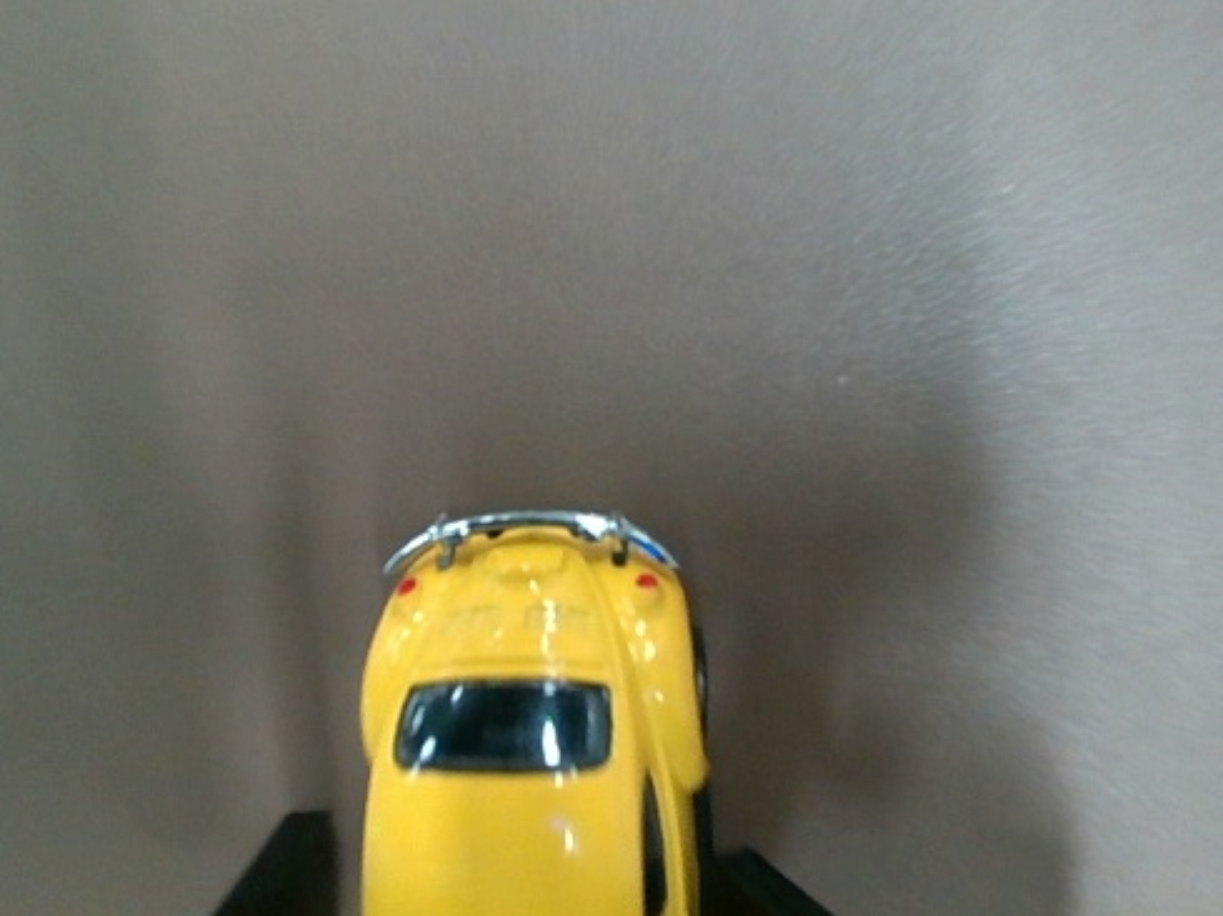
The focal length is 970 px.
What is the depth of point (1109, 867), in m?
0.131
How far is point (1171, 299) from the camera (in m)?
0.123
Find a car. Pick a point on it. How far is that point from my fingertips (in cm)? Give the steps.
Where the fingertips would meet: at (529, 853), depth ≈ 16.4 cm
Car: at (521, 752), depth ≈ 11.5 cm
Forward = object depth − fingertip depth = 11.5 − 16.4 = -4.9 cm
Right of the fingertips ≈ 0.2 cm
Down from the fingertips ≈ -3.1 cm
Distance = √(forward² + right² + down²) = √((-4.9)² + 0.2² + (-3.1)²) = 5.8 cm
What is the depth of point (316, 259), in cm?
14.5
